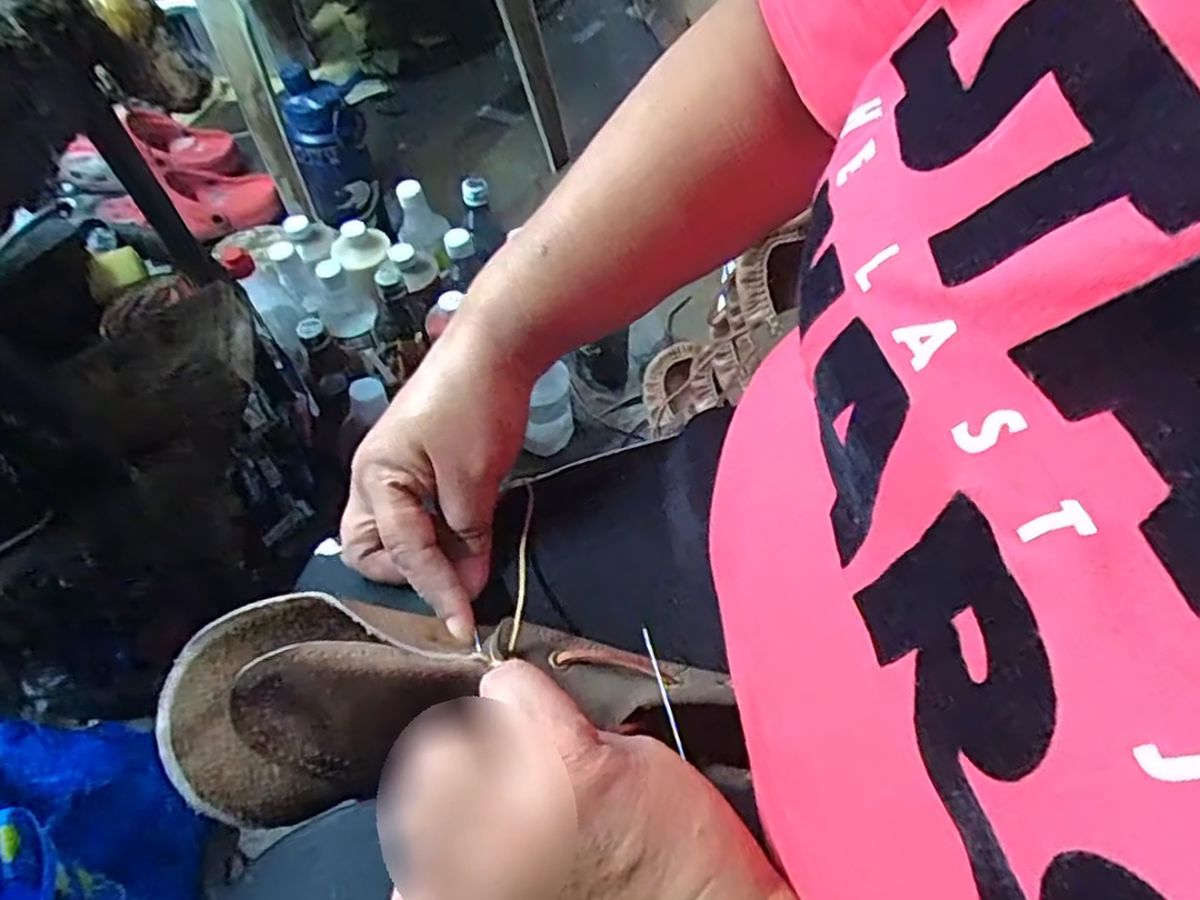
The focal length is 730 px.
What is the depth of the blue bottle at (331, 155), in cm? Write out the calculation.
Opposite edges: (298, 64), (352, 218)
Actual span ≈ 20.4 cm
Span in pixels = sqrt((352 - 298)^2 + (218 - 64)^2) = 163 px
Depth = focal length * actual span / span in pixels = 730 * 20.4 / 163 = 91.4 cm
